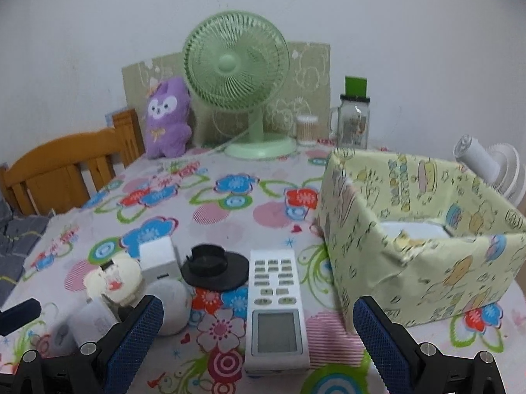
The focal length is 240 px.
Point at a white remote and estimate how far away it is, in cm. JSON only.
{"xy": [277, 348], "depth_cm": 14.9}
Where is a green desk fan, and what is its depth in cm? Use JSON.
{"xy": [236, 55], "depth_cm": 33.7}
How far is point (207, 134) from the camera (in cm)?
63.4
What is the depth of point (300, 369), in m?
0.140
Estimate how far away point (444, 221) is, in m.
0.250
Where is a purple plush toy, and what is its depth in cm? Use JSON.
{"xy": [167, 134], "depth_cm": 53.0}
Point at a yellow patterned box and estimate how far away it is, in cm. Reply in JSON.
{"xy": [420, 281], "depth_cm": 11.2}
